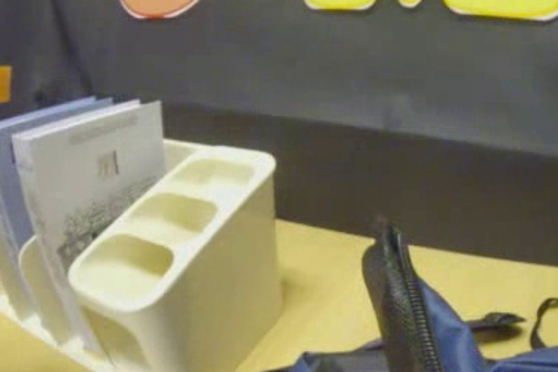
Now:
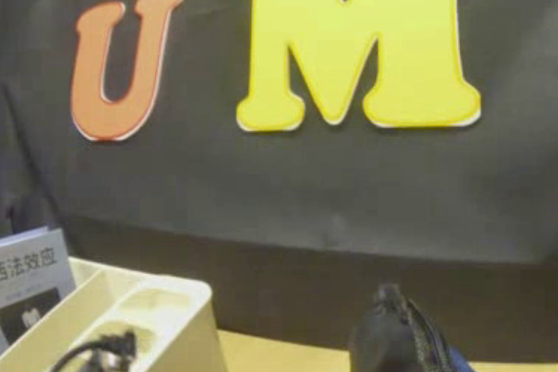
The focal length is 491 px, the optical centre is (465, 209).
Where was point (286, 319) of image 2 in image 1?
[332, 203]
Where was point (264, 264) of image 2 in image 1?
[319, 142]
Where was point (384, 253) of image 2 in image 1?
[447, 141]
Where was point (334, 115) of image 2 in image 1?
out of view
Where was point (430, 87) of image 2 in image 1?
out of view
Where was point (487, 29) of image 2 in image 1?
out of view
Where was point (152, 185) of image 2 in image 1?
[203, 63]
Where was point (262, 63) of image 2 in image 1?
out of view
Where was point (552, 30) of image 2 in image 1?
out of view
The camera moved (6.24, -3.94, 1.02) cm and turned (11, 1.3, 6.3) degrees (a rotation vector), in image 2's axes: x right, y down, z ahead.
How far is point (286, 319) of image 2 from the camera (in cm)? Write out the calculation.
Match in image 1: (332, 203)
Lens distortion: too large to triangulate
Depth by eye ≈ 68.8 cm
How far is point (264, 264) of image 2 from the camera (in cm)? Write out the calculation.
Match in image 1: (319, 142)
Lens distortion: too large to triangulate
Depth by eye ≈ 66.9 cm
